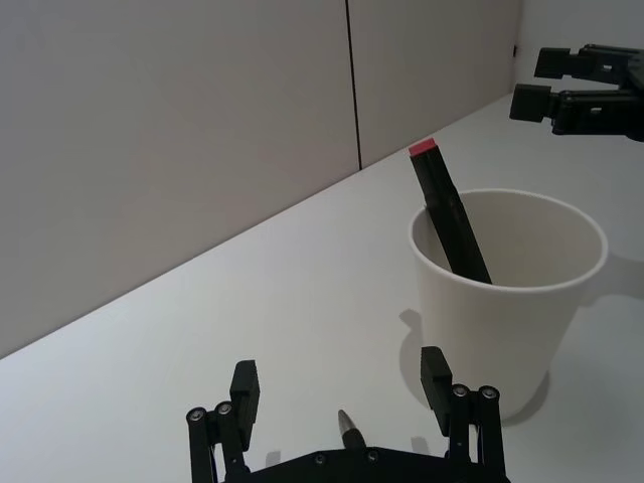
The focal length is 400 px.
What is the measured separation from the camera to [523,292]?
0.154 m

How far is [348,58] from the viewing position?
0.456 meters

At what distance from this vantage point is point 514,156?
0.526m

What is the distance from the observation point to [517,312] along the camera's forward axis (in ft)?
0.536

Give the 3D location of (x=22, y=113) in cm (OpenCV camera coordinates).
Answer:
(-21.2, -8.6, 27.6)

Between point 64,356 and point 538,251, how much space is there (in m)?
0.350

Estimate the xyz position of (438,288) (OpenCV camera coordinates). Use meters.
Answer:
(0.052, 0.024, 0.180)

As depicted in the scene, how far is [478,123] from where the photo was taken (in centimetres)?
63.5

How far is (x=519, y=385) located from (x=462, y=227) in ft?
0.288

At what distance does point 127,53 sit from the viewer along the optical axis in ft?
1.006

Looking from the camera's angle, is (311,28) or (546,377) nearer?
(546,377)

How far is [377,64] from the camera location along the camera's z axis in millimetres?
491

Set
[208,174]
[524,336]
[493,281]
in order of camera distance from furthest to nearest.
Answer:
[208,174] > [493,281] > [524,336]

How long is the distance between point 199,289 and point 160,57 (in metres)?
0.201

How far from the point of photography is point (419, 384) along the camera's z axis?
0.259m

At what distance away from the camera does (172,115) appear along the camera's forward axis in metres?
0.346

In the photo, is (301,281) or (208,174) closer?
(301,281)

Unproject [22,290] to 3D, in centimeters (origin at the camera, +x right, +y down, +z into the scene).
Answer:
(-24.0, 4.3, 31.2)

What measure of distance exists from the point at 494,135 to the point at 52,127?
0.551 meters

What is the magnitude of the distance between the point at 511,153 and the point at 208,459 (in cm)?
53.0

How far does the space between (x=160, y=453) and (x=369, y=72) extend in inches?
17.44

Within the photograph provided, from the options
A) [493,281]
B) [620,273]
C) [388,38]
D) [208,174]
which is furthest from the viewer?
[388,38]

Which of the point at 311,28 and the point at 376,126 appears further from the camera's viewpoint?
the point at 376,126
